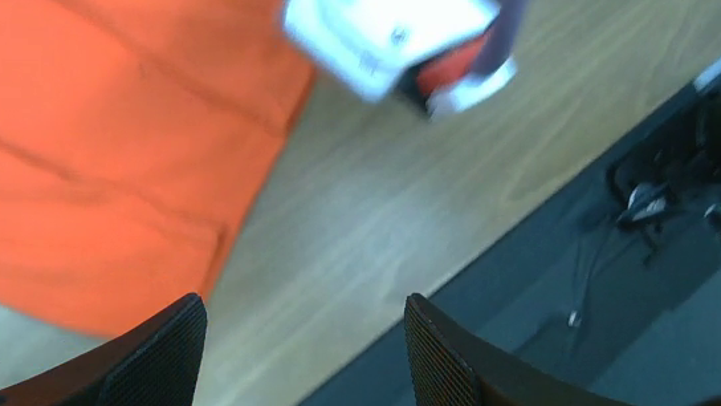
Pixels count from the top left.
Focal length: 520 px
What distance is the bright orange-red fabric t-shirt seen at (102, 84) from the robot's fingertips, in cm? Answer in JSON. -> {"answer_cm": 20.2}
